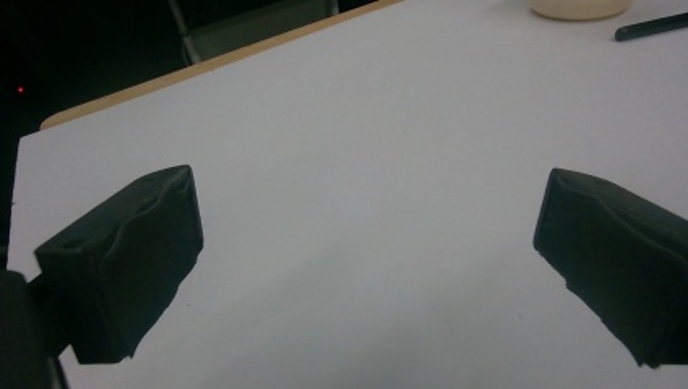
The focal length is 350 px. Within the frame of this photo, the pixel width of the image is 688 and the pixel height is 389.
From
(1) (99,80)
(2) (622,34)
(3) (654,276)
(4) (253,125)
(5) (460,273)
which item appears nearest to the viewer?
(3) (654,276)

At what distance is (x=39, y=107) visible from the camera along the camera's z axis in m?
1.196

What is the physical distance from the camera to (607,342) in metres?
0.140

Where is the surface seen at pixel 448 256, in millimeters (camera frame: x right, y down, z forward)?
(53, 32, 180)

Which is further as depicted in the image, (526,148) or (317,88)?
(317,88)

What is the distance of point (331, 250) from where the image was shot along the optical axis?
19.3 centimetres

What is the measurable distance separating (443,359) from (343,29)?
0.427 meters

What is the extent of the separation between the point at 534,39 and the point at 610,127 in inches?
6.55

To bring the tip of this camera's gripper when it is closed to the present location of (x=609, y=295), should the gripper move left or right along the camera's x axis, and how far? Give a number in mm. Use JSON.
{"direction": "right", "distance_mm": 44}

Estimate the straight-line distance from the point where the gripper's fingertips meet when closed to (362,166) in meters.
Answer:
0.134

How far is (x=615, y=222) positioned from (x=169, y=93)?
411 millimetres

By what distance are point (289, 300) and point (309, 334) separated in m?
0.021

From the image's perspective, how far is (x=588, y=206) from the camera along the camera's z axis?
0.074 m

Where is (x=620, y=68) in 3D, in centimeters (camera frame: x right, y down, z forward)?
(23.5, -10.7, 29.7)

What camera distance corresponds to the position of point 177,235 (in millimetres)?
76

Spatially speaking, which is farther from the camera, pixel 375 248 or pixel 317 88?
pixel 317 88

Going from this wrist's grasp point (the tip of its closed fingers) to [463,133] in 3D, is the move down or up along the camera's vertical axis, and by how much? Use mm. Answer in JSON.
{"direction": "up", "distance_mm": 47}

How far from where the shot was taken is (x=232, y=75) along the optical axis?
0.395m

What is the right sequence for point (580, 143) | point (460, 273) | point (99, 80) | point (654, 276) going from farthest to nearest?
point (99, 80)
point (580, 143)
point (460, 273)
point (654, 276)

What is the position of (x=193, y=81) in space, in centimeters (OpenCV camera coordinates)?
(-17.0, -12.8, 39.6)

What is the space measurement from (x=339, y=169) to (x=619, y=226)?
18.7 cm

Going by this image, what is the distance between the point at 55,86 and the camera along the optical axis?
1.214m

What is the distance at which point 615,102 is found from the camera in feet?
0.857

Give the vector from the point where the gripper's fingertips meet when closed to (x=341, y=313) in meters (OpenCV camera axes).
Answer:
(-0.011, 0.054, 0.053)

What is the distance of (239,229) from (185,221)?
0.451 ft

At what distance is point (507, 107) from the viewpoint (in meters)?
0.274
